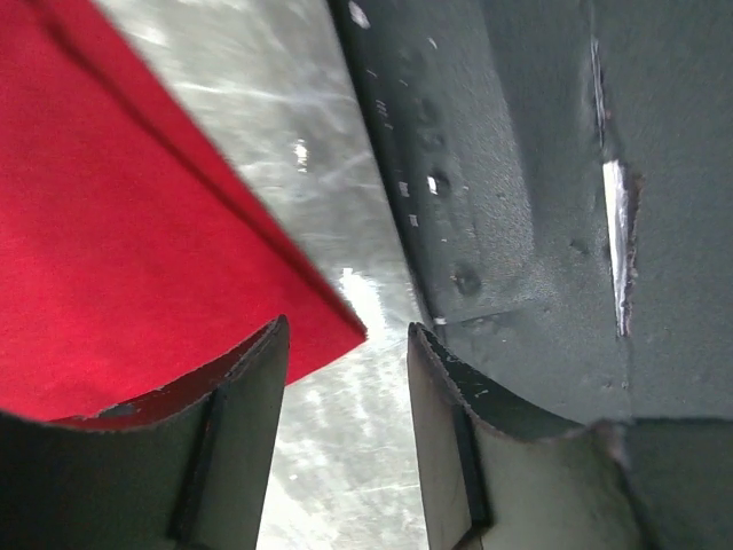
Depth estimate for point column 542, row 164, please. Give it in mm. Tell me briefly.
Estimated at 141mm.
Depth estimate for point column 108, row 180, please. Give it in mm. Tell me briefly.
Estimated at 153mm.
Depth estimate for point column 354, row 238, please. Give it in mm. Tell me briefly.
Estimated at 158mm.
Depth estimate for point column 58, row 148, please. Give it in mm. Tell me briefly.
Estimated at 149mm.
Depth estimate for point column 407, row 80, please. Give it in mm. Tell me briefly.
Estimated at 134mm.
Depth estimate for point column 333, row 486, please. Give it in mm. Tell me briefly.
Estimated at 214mm.
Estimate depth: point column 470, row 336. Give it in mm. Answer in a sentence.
I'd estimate 170mm.
